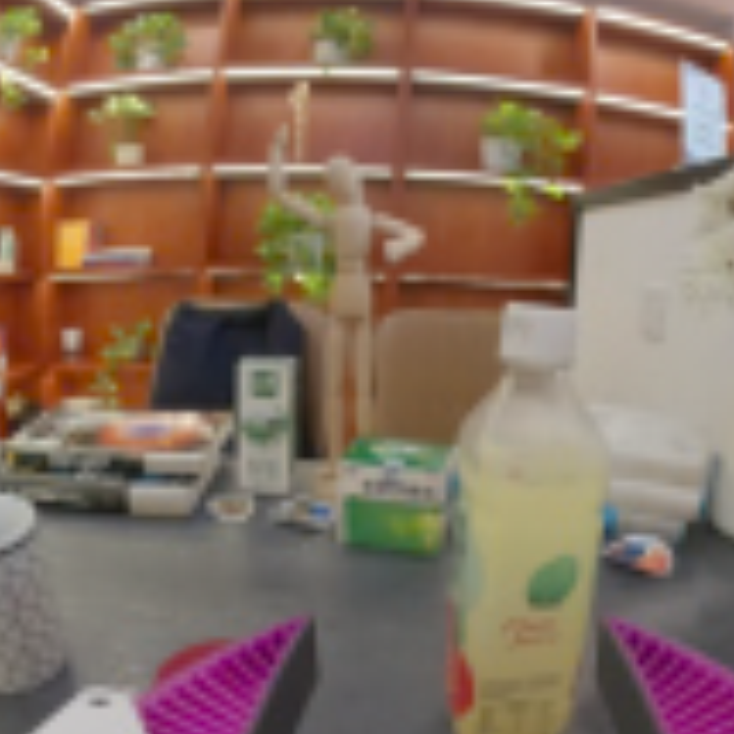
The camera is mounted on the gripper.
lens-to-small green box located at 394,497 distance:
0.48 metres
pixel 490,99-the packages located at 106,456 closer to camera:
the packages located at 106,456
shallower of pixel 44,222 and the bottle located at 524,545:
the bottle located at 524,545
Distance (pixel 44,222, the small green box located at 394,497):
2.48 metres
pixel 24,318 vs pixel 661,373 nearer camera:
pixel 661,373
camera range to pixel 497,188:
2.51 metres
